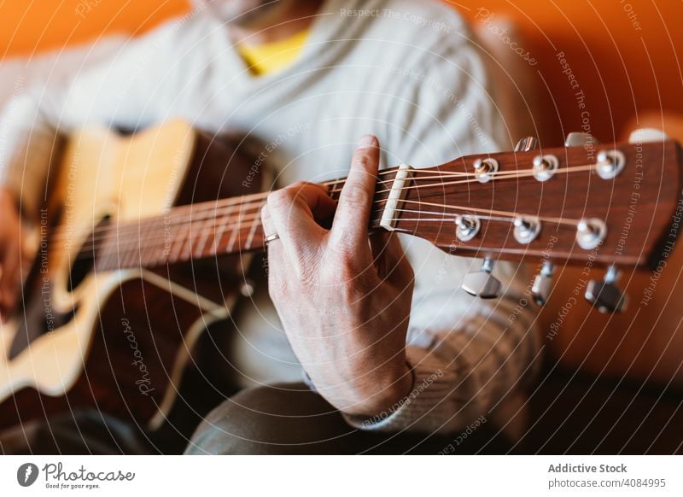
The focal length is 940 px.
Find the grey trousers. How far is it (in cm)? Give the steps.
Position in the image: (311, 429)
Edge pixels: (203, 422), (508, 445)
Size in the image = sqrt((508 - 203)^2 + (445 - 422)^2) = 306 px
Real size ≈ 27.1 cm
Depth = focal length * real size / size in the image = 940 * 27.1 / 306 = 83.2 cm
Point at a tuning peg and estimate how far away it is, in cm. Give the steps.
Position in the image: (606, 293)
Edge pixels: (607, 270), (611, 312)
Size in the image = sqrt((611 - 607)^2 + (312 - 270)^2) = 42 px
Real size ≈ 2.8 cm
Depth = focal length * real size / size in the image = 940 * 2.8 / 42 = 62.7 cm
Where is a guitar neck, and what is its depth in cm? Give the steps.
Position in the image: (201, 230)
Edge pixels: (96, 255), (388, 189)
Size in the image = sqrt((388 - 96)^2 + (255 - 189)^2) = 299 px
Real size ≈ 28.7 cm
Depth = focal length * real size / size in the image = 940 * 28.7 / 299 = 90.2 cm
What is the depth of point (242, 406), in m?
0.853
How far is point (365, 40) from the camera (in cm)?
89.0
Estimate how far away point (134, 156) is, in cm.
102.0
